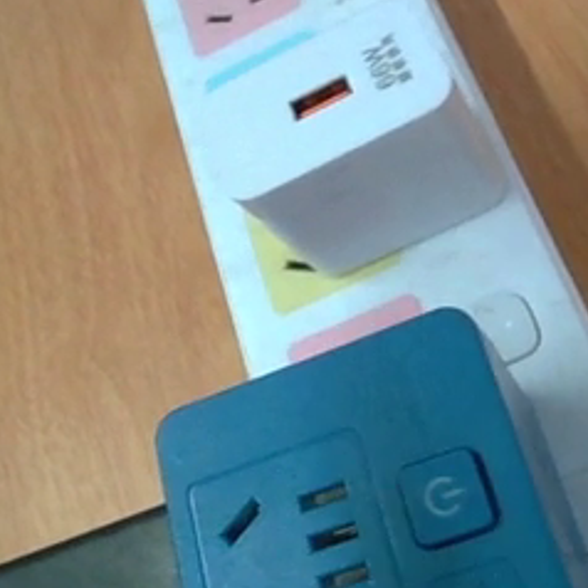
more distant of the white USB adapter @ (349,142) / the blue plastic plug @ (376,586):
The white USB adapter
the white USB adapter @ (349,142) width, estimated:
4.7 centimetres
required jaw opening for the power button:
1.2 centimetres
